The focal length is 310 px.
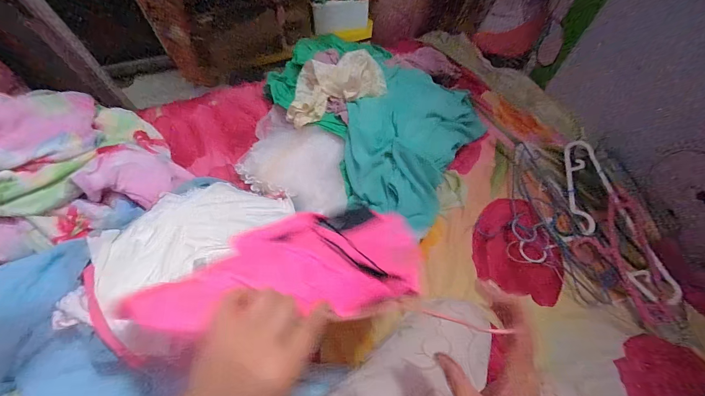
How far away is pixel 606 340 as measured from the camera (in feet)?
1.951

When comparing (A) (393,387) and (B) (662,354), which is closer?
(A) (393,387)

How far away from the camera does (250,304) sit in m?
0.226

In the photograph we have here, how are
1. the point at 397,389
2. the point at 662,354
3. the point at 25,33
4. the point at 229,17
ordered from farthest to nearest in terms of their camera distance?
the point at 229,17 > the point at 25,33 > the point at 662,354 > the point at 397,389

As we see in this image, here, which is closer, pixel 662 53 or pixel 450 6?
pixel 662 53

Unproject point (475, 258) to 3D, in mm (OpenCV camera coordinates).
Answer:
(265, 132, 661)

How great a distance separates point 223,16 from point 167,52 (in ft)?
1.079

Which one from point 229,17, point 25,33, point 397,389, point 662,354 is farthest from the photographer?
point 229,17

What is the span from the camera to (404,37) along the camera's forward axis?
3.331 feet

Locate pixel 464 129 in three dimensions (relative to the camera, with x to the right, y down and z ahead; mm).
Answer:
(268, -163, 732)

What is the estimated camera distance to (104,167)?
1.950 ft

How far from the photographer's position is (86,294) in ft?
1.448

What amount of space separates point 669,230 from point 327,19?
170.2cm

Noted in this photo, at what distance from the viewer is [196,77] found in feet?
5.403

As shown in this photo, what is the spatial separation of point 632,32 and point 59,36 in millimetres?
1426

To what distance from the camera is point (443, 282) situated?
0.633 m

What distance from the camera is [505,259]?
0.662 meters

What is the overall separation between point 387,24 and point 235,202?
0.829 metres

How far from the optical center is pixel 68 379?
44.6cm

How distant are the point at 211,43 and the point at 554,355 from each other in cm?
183.8

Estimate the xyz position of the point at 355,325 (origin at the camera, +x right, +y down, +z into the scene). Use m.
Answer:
(0.006, 0.253, 0.606)

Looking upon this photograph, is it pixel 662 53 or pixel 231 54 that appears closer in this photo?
pixel 662 53

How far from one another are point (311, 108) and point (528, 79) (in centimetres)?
59.7
